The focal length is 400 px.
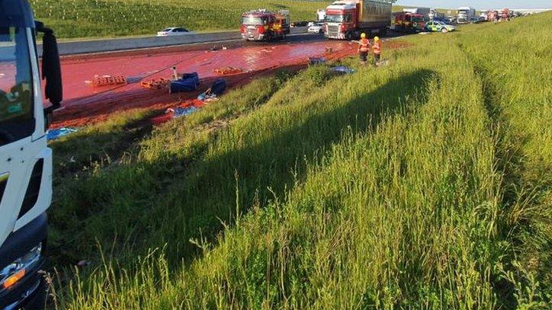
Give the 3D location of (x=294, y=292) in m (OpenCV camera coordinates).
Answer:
(0.12, 0.84, 2.51)

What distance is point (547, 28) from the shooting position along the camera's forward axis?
2289 cm

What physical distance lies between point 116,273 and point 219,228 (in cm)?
95

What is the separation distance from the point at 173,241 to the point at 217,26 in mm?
55779

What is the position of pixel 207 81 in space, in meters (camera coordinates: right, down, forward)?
(-2.81, -3.04, 16.50)

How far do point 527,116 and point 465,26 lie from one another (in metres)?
61.1

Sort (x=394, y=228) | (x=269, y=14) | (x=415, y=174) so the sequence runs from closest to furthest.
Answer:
(x=394, y=228), (x=415, y=174), (x=269, y=14)

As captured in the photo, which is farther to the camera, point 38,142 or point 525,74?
point 525,74

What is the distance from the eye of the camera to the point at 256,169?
517 cm

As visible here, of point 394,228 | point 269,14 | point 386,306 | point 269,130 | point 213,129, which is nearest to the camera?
point 386,306

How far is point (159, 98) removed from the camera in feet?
44.0

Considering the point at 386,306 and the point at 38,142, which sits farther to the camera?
the point at 38,142

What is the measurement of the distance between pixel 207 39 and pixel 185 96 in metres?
22.5

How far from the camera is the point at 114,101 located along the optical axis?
1322cm

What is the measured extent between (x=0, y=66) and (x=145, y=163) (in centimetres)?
366

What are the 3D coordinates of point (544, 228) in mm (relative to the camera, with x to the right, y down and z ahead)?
(2292, 624, 3333)

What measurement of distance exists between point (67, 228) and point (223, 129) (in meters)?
3.62

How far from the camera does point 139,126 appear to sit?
1022 cm

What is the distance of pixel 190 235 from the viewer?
3795mm

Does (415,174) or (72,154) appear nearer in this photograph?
(415,174)

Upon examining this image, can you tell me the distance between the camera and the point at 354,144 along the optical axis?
5.07m

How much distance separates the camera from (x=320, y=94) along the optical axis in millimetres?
10305

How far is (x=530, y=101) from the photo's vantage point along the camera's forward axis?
22.0ft
